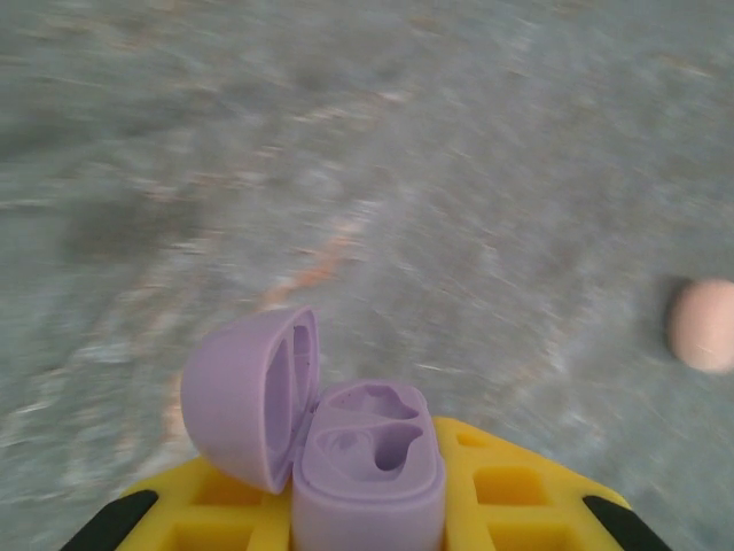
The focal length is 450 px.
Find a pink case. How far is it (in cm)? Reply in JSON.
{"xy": [702, 325], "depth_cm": 22.5}
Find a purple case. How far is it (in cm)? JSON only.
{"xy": [365, 459], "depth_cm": 6.6}
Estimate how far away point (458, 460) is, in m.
0.070
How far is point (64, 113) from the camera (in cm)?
11.7
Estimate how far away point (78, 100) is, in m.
0.118
